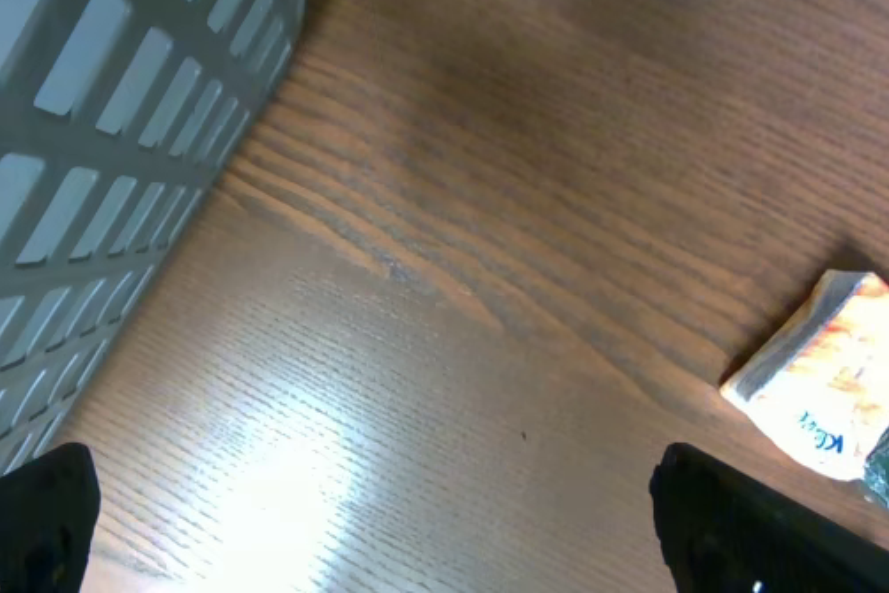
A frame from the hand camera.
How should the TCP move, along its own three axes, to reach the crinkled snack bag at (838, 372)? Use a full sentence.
Go 19.2 cm to the right, 6.6 cm down and 12.1 cm forward.
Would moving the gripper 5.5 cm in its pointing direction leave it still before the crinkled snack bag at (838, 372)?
yes
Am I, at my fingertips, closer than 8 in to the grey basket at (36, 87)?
yes
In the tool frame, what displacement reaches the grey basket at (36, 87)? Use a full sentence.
The gripper should go 6.6 cm to the left, 5.6 cm up and 4.9 cm forward.
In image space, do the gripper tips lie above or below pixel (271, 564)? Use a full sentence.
The gripper tips appear above pixel (271, 564) in the image.
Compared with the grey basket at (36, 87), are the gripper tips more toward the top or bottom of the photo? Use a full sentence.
The gripper tips are nearer the bottom of the photo than the grey basket at (36, 87).
